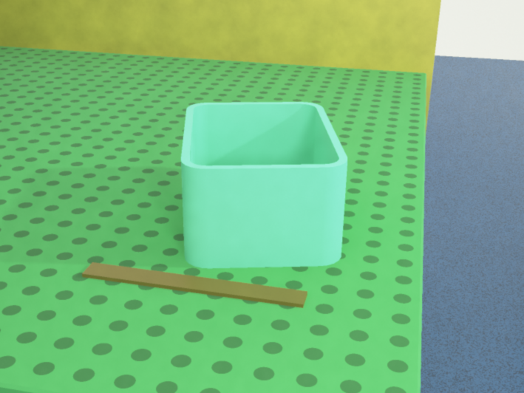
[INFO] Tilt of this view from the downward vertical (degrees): 66°
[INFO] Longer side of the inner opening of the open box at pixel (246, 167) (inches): 6 in
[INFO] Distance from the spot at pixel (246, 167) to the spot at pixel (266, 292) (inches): 4 in
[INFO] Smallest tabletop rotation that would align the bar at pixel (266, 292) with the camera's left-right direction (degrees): 13°
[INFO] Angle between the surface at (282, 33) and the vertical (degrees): 0°
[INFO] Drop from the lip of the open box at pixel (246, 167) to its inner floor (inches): 3 in
